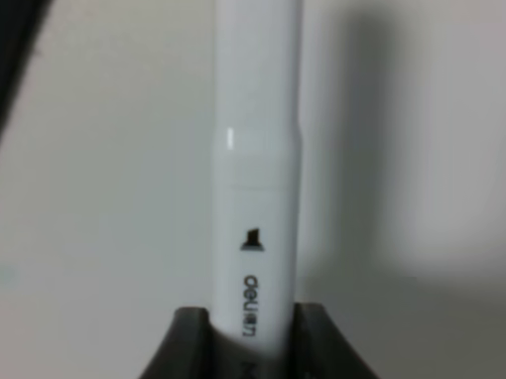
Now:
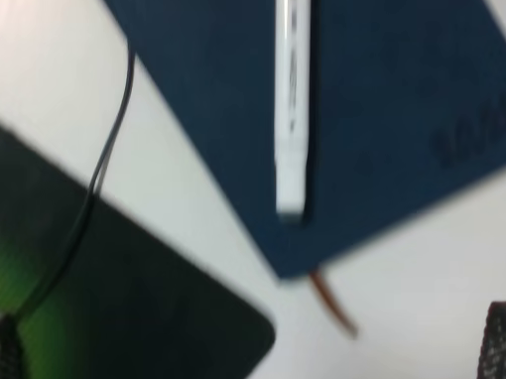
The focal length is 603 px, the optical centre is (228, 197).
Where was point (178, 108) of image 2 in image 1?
out of view
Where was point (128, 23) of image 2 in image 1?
out of view
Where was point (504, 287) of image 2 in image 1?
out of view
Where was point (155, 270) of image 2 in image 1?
out of view
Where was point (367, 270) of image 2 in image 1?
out of view
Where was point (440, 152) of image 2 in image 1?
out of view
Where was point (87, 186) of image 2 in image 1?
out of view
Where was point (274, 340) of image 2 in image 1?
out of view
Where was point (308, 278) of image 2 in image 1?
out of view
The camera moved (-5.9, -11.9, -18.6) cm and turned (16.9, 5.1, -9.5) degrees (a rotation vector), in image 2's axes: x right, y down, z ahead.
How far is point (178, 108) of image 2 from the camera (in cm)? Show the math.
Match in image 1: out of view, so can't triangulate
Depth by eye ≈ 29.8 cm
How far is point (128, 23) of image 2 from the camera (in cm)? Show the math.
Match in image 1: out of view, so can't triangulate
Depth by eye ≈ 29.2 cm
